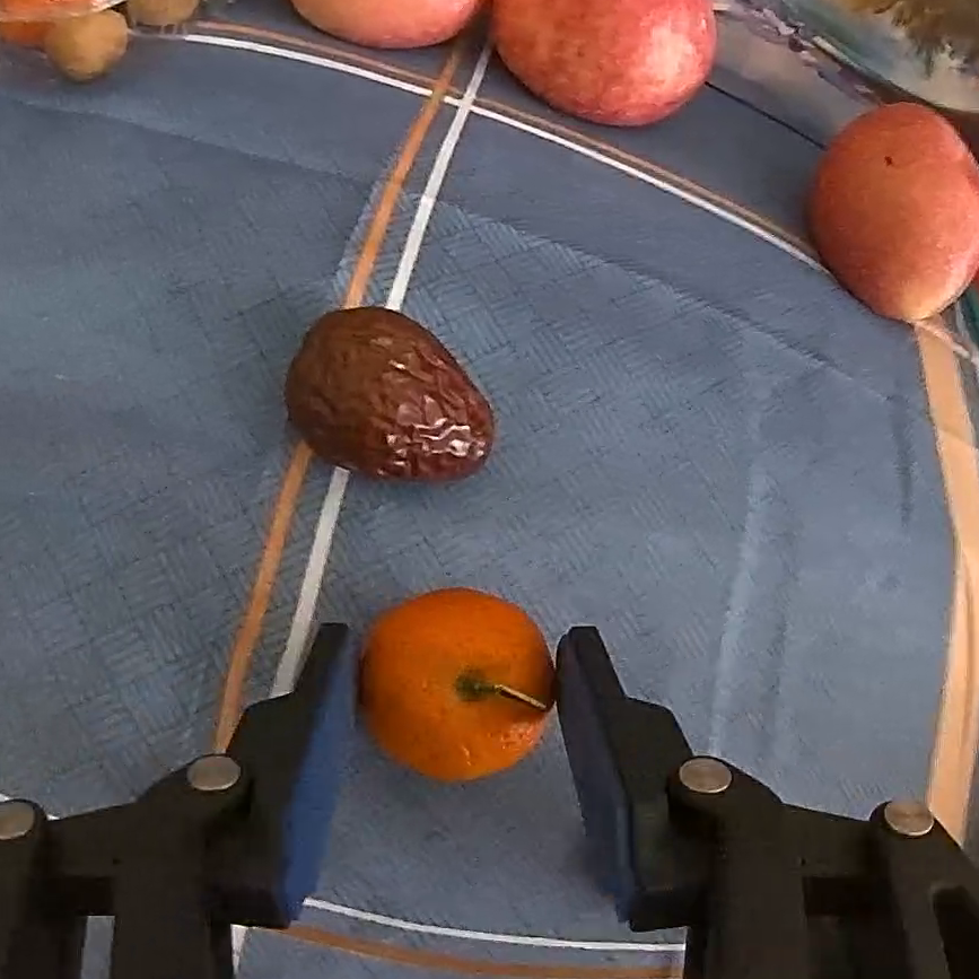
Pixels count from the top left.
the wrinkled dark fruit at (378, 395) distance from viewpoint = 13.1 cm.
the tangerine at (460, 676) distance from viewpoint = 11.0 cm.
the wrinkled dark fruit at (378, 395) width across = 4.3 cm.
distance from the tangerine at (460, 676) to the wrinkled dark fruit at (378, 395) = 5.5 cm.
